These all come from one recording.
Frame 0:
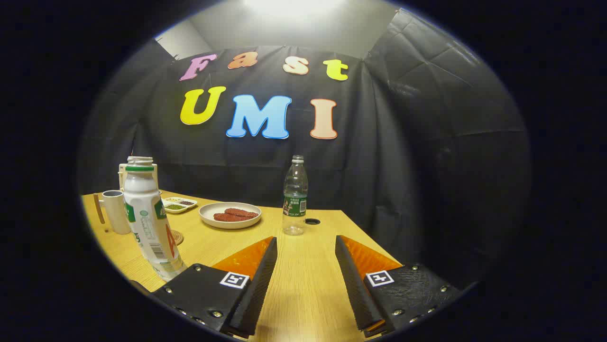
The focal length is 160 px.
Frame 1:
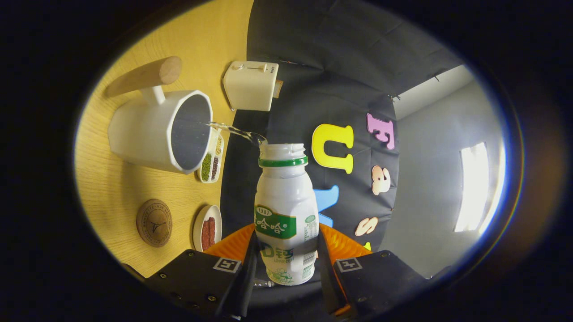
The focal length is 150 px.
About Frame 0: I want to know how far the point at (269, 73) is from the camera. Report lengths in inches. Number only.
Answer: 33
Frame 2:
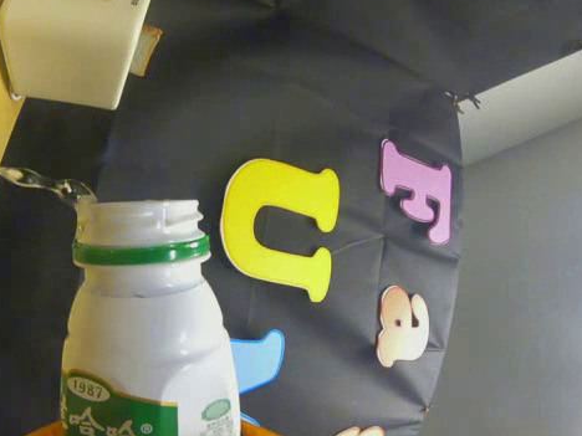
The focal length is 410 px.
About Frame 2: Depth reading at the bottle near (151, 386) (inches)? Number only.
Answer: 3
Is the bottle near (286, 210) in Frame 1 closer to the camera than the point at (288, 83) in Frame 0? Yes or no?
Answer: Yes
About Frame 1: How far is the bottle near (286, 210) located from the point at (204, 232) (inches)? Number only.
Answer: 16
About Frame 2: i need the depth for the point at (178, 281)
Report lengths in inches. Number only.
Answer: 4
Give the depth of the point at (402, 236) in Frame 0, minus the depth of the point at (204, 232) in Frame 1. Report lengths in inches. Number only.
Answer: 12
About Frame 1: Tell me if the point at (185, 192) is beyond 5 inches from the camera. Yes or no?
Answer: Yes
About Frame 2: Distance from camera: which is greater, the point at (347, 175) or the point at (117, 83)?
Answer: point at (347, 175)
